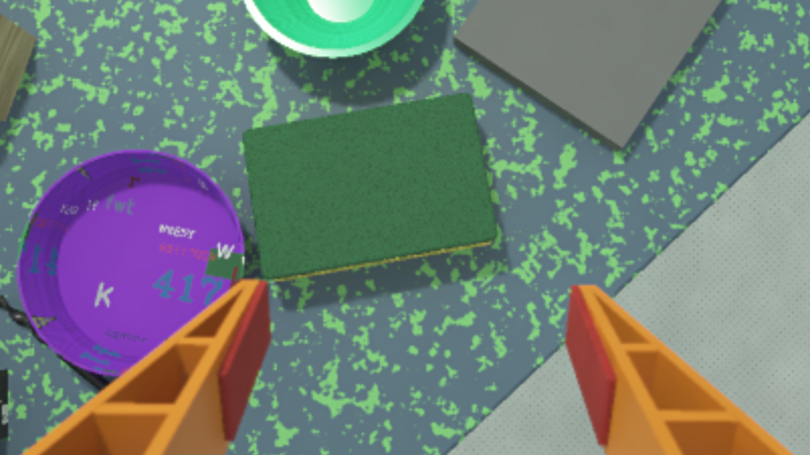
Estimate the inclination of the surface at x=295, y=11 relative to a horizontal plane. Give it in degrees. ~47°.
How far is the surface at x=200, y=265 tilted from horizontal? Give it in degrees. ~0°.
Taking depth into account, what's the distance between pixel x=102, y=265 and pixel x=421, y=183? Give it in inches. ~6 in.
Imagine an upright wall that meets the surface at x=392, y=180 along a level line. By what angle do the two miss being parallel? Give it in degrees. ~90°.
